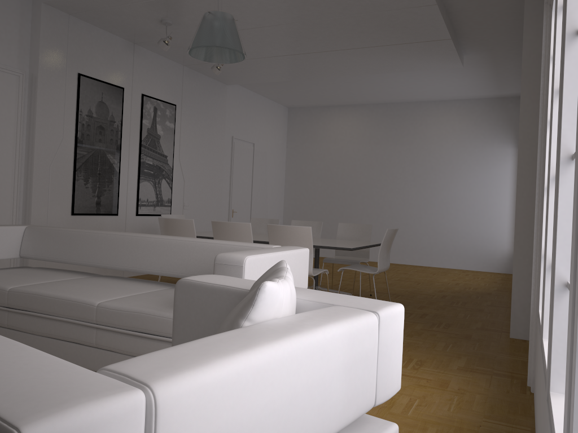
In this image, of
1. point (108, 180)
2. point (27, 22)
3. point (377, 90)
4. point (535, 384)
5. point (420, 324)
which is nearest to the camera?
point (535, 384)

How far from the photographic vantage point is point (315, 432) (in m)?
1.04

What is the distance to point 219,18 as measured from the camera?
3754 millimetres

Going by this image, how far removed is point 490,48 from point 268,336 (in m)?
7.27

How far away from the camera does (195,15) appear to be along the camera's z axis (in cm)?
593

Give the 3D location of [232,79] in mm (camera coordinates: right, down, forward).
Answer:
(-1005, -2240, 8869)

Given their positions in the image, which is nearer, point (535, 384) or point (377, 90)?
point (535, 384)

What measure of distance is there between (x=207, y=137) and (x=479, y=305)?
5208 millimetres

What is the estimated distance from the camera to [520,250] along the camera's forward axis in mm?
4555

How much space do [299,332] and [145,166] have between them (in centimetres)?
677

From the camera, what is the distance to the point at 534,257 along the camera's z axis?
126 inches

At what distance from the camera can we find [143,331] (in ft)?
8.69

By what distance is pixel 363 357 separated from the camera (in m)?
1.21

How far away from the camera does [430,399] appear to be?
2.96 metres

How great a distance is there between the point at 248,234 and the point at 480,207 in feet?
21.7

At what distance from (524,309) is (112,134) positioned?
17.7 ft

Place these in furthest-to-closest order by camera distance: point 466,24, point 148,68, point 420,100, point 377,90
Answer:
1. point 420,100
2. point 377,90
3. point 148,68
4. point 466,24

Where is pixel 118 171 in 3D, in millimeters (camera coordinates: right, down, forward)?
(-2351, -481, 6891)

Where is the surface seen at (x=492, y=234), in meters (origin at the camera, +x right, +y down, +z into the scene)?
(4.07, 0.58, 10.01)

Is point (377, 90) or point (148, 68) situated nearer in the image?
point (148, 68)

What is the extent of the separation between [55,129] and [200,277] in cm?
504

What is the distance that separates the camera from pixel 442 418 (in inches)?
106
